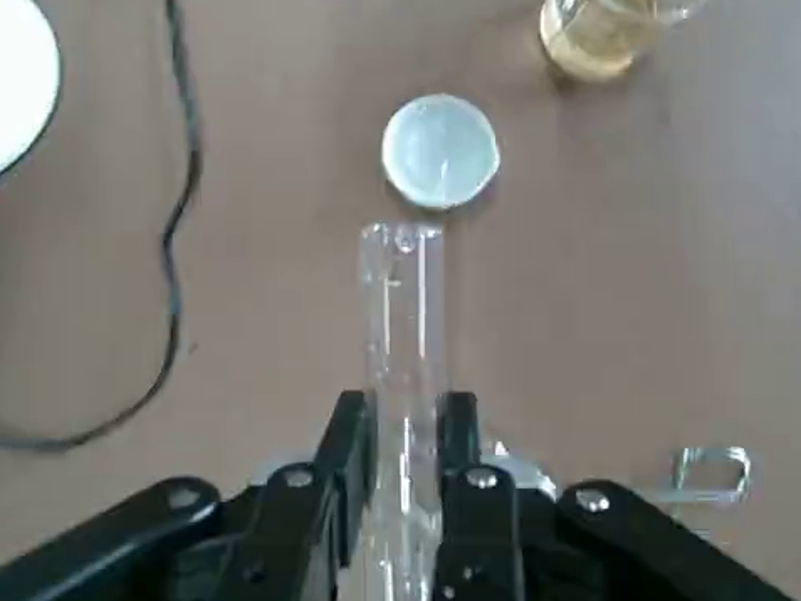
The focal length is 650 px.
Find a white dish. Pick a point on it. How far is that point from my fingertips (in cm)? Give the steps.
Where the fingertips would meet: pixel (410, 427), depth: about 15.6 cm
White dish: pixel (439, 153), depth: about 38.7 cm
Forward = object depth - fingertip depth = 38.7 - 15.6 = 23.1 cm
Right of the fingertips: about 0.5 cm
Down from the fingertips: about -8.7 cm
Straight-line distance = sqrt(forward^2 + right^2 + down^2) = sqrt(23.1^2 + 0.5^2 + (-8.7)^2) = 24.7 cm
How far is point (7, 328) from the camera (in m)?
0.36
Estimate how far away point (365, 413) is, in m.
0.14
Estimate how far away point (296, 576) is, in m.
0.08
